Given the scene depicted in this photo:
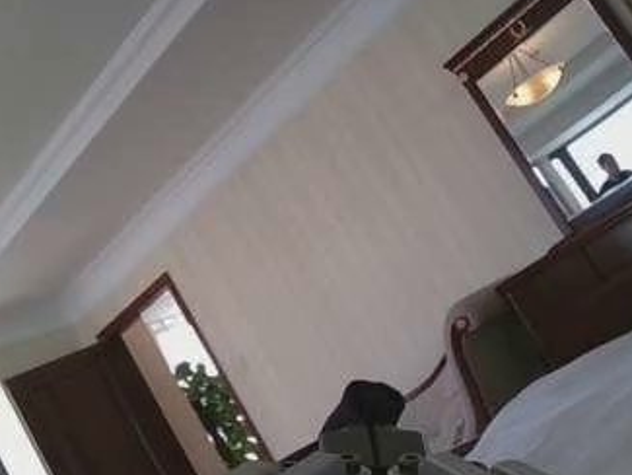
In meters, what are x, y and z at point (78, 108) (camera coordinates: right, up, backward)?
(-1.107, 0.602, -3.603)

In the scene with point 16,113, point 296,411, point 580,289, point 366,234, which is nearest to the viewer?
point 580,289

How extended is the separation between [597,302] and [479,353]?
51.1 centimetres

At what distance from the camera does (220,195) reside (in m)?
4.619

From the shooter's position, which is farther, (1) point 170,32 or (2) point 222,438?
(2) point 222,438

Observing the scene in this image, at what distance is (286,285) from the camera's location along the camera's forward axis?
14.565 ft

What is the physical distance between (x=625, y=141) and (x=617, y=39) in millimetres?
422

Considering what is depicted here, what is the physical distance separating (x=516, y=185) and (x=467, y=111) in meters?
0.427

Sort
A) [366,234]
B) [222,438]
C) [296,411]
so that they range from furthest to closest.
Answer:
[222,438]
[296,411]
[366,234]

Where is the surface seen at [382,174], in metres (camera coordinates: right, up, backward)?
(0.345, 0.325, -3.969)

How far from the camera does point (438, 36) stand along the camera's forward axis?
12.070 ft

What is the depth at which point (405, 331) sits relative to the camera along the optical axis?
4.032 metres

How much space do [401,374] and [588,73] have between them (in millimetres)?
1789

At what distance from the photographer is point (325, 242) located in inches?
166.84

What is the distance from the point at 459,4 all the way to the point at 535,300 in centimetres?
145.8

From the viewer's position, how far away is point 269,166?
4.381 m

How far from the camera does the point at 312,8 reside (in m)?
3.726

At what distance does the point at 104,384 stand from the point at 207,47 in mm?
2715

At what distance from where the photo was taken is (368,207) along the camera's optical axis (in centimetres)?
404.7

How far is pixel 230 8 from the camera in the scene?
332.0 centimetres

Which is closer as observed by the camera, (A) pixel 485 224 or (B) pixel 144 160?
(A) pixel 485 224

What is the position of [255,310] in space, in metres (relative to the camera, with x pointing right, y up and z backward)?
(-0.362, -0.444, -4.607)

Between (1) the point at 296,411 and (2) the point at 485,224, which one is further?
(1) the point at 296,411
